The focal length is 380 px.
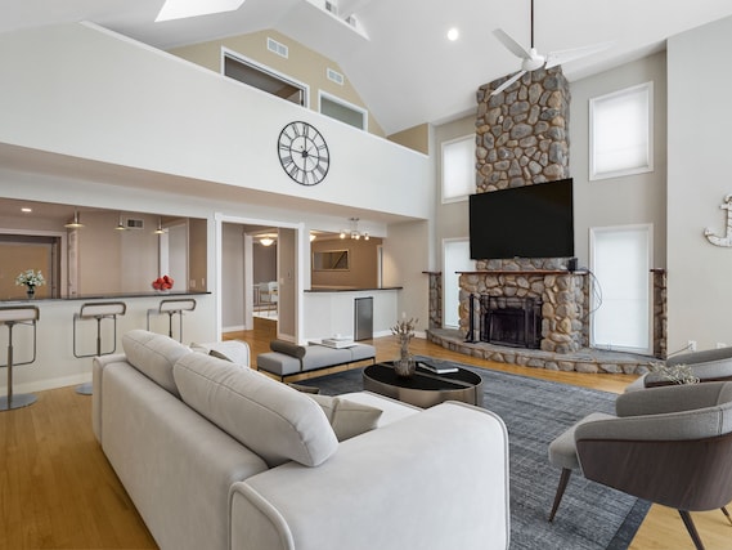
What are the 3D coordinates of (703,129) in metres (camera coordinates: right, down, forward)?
(4.17, -1.80, 4.71)

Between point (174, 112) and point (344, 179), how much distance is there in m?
2.59

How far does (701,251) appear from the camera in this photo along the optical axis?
4.72 metres

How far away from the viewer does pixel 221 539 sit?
3.93 ft

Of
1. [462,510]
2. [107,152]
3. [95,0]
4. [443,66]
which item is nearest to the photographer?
[462,510]

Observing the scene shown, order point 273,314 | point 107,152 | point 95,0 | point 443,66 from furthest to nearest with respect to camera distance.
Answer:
point 273,314, point 443,66, point 107,152, point 95,0

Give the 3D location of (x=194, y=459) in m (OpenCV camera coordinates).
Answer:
(-0.60, 0.65, 1.37)

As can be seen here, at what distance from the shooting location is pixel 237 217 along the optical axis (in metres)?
6.09

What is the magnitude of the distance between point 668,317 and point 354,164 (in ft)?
16.3

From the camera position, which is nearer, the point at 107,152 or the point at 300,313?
the point at 107,152

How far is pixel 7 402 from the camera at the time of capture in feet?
12.6

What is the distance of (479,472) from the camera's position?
1505 millimetres

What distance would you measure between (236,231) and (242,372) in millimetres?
7400

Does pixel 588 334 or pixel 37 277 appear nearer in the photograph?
pixel 37 277

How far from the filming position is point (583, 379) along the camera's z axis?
4757mm

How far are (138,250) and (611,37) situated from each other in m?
8.51

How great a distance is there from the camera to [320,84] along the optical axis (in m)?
6.95

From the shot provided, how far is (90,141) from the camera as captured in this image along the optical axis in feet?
12.3

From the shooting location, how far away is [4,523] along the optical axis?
206 centimetres

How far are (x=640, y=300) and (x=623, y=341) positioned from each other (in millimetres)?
652

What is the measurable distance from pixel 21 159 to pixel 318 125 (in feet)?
11.5

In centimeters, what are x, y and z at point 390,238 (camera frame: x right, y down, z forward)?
(55, -80, 856)

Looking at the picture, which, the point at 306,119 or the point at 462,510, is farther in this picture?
the point at 306,119
